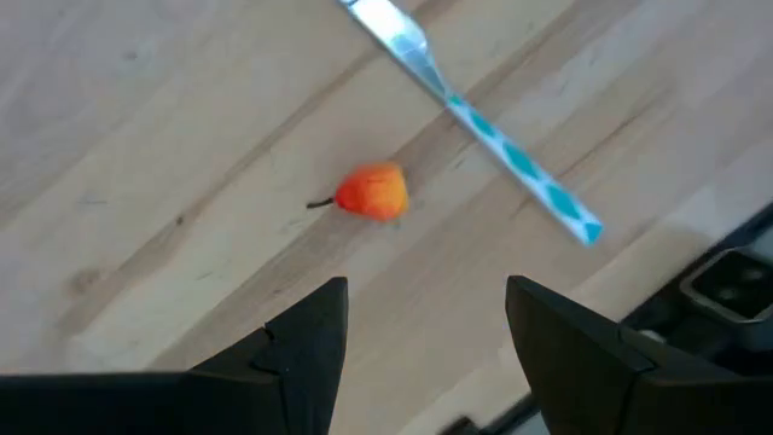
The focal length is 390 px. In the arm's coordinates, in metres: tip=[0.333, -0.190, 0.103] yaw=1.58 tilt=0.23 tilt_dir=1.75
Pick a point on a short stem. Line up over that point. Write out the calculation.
Short stem: pixel (320, 203)
Where the gripper would land: (371, 208)
Gap right in the picture ≈ -0.024 m
Gap up in the picture ≈ -0.003 m
Picture right, in the arm's axes = (cos(yaw), sin(yaw)) = (cos(1.58), sin(1.58)) = (-0.009, 1.000)
Picture up, in the arm's axes = (-sin(yaw), cos(yaw)) = (-1.000, -0.009)
Move = gap right · picture right + gap up · picture up = -0.024 · (-0.009, 1.000) + (-0.003) · (-1.000, -0.009) = (0.003, -0.024) m
New position = tip + move = (0.333, -0.190) + (0.003, -0.024) = (0.336, -0.214) m
Distance to move = √(0.003² + (-0.024)²) = 0.024 m
Lined up already (within 0.02 m)? 0.024 ≥ 0.02, so no
